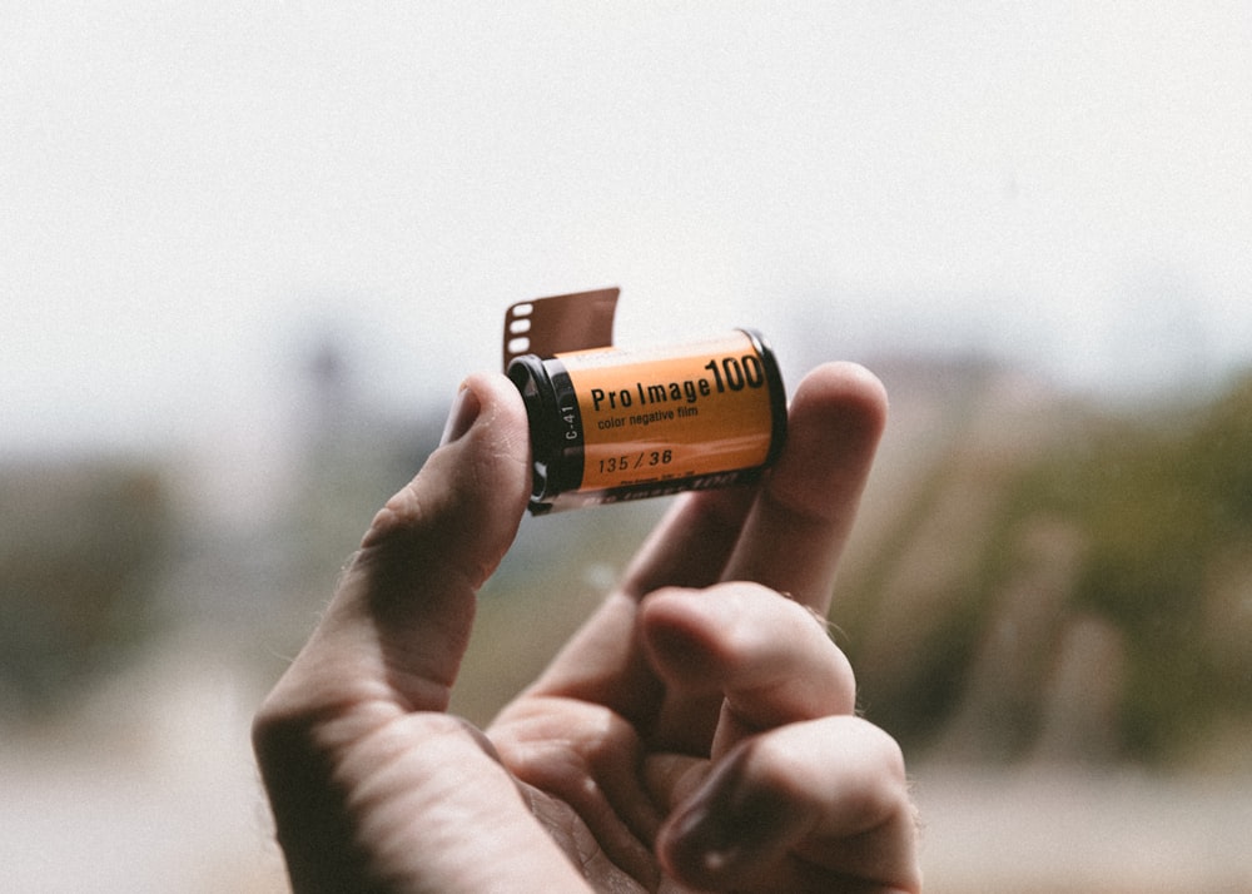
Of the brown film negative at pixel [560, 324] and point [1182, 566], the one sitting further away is point [1182, 566].
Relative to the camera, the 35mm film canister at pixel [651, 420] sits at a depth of 23.7 cm.
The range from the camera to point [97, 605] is 31.8 cm.
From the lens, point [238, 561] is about 32.3 cm away.
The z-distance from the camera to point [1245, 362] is 31.2 cm.
